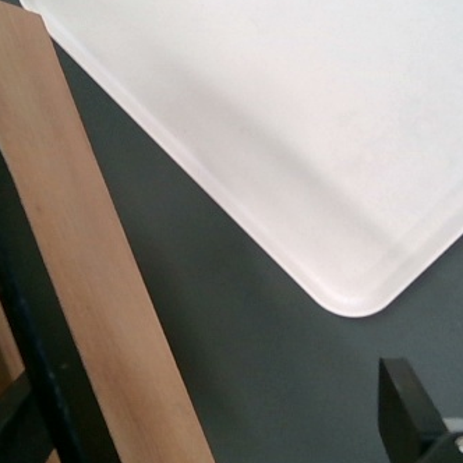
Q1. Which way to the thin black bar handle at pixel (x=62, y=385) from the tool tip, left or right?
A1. left

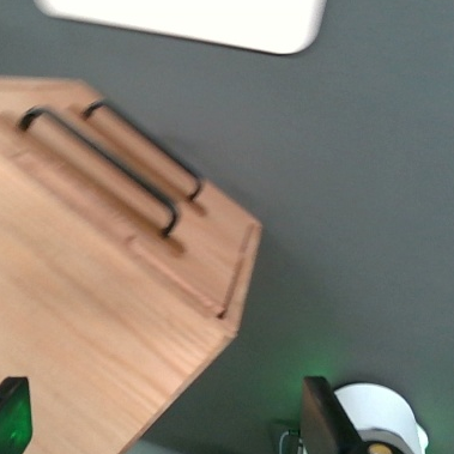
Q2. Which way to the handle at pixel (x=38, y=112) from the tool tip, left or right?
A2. left

